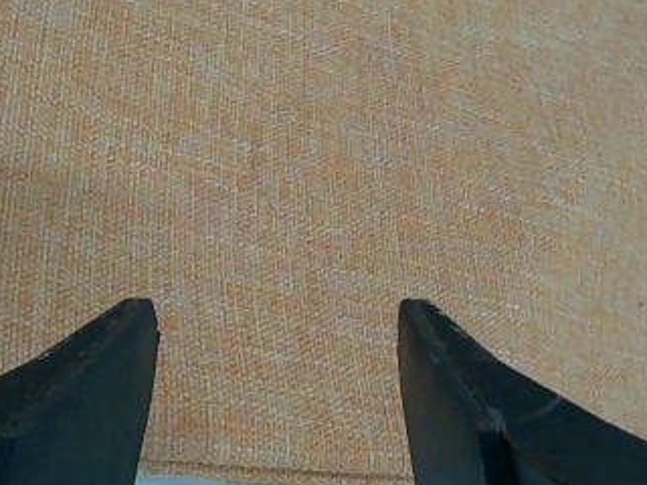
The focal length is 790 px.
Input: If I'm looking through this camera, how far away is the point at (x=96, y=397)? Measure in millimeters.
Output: Approximately 110 millimeters.
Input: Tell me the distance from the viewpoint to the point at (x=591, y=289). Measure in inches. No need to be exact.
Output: Approximately 12 inches.
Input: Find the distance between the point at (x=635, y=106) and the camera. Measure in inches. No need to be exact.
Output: Approximately 14 inches.
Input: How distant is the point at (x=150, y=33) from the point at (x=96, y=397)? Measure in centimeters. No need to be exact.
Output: Approximately 16 centimeters.
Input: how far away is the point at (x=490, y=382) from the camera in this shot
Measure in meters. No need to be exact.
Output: Approximately 0.10 meters.
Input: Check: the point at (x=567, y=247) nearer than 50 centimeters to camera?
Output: Yes.
